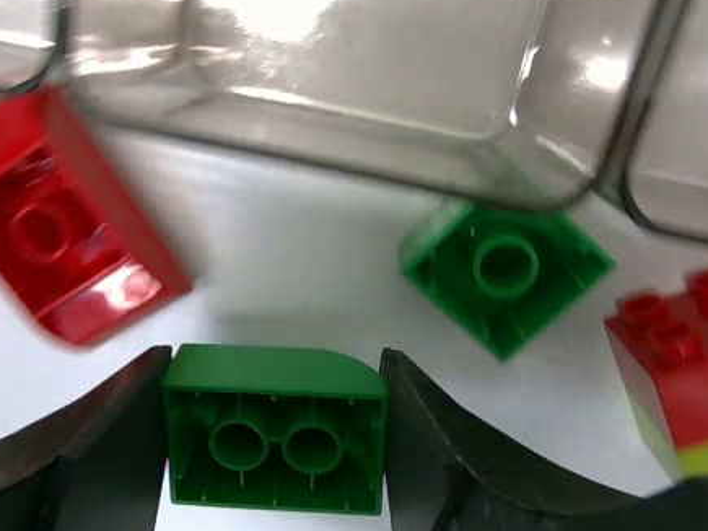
To check whether a tray fits between them, you run a ruler from the green lego at (274, 427) toward the red lego at (23, 178). Which way in the picture does it point, left or right?
a) left b) right
a) left

To keep a tool well away from the green lego at (274, 427), on which side of the red lego at (23, 178) should it wait, right or left in the image?
a) left b) right
a) left

When handing tools across in bottom-to-top image order, which of the red lego at (23, 178) or the green lego at (274, 427) passes over first?
a) the green lego b) the red lego
a) the green lego

